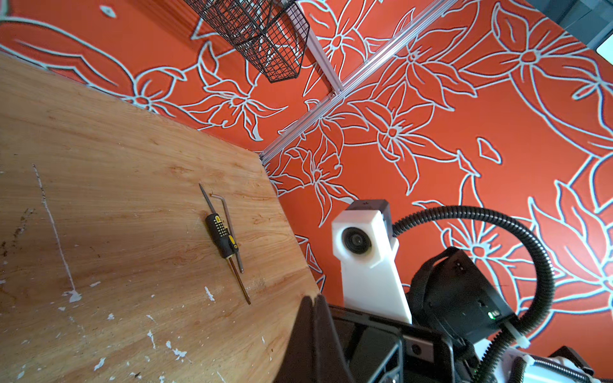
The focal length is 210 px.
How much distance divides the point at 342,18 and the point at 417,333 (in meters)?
0.671

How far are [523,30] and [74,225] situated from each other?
1056 millimetres

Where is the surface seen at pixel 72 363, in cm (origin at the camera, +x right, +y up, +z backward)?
(-24.9, -17.4, -22.4)

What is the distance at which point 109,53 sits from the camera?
1.335 feet

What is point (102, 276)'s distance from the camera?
11.01 inches

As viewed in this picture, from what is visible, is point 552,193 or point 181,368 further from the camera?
point 552,193

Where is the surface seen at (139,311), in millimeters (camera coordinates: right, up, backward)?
(-233, -162, -291)

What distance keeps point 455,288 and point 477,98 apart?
25.55 inches

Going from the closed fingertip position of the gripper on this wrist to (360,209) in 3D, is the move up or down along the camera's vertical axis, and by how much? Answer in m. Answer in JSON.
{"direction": "up", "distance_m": 0.034}

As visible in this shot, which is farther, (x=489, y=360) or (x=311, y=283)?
(x=311, y=283)

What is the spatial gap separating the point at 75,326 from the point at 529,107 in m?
0.969

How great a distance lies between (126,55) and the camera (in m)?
0.423

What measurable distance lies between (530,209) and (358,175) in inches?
17.99

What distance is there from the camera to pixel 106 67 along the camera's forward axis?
1.381 feet

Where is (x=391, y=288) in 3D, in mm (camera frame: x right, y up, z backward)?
(56, -68, -151)

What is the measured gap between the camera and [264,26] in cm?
47.5

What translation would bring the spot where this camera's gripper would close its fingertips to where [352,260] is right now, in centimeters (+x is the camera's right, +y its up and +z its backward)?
(2.9, 0.2, -5.4)

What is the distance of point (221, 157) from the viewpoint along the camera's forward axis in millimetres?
639

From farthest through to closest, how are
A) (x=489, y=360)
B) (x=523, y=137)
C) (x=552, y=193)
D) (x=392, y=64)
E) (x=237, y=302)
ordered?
(x=392, y=64)
(x=523, y=137)
(x=552, y=193)
(x=237, y=302)
(x=489, y=360)

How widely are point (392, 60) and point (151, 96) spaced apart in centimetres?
73.4

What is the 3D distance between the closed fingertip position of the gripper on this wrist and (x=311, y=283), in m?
0.626

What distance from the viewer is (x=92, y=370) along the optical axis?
0.232 meters

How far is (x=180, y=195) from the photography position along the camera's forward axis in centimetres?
44.8

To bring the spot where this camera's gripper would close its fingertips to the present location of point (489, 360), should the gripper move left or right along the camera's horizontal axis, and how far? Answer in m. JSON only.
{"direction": "right", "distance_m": 0.143}

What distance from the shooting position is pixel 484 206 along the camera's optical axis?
0.594 metres

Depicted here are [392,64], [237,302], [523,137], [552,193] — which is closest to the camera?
[237,302]

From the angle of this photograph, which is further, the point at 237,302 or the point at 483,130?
the point at 483,130
